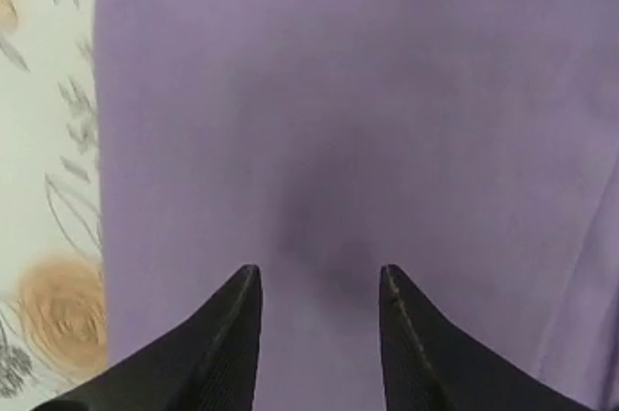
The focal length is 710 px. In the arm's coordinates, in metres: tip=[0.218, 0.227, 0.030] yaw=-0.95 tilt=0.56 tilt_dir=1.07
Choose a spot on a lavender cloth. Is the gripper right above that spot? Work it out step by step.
Lavender cloth: at (440, 15)
Going straight down, the gripper lands at: (341, 241)
Offset right in the image ≈ 0.020 m
Offset up in the image ≈ 0.054 m
Image right, in the arm's axes = (cos(yaw), sin(yaw)) = (cos(-0.95), sin(-0.95)) = (0.582, -0.813)
Image up, in the arm's axes = (-sin(yaw), cos(yaw)) = (0.813, 0.582)
Move = offset right × image right + offset up × image up = 0.020 × (0.582, -0.813) + 0.054 × (0.813, 0.582) = (0.056, 0.015) m
New position = tip + move = (0.218, 0.227) + (0.056, 0.015) = (0.274, 0.242) m
Length of the move = √(0.056² + 0.015²) = 0.058 m
Lined up (within 0.02 m)? 0.058 ≥ 0.02, so no
